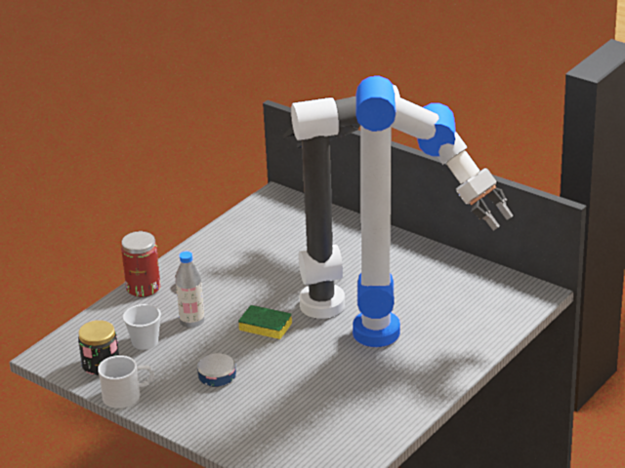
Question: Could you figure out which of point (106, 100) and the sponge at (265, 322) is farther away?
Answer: Point (106, 100)

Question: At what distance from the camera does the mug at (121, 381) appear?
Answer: Around 11.7 feet

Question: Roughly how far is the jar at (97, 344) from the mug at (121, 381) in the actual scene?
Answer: Around 0.4 feet

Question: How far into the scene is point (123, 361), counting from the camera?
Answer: Around 11.9 feet

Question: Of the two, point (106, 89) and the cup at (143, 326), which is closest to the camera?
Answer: The cup at (143, 326)

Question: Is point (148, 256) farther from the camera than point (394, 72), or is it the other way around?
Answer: Point (394, 72)

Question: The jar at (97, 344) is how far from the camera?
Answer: Around 12.0 feet

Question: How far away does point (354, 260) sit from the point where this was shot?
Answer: Around 13.3 feet

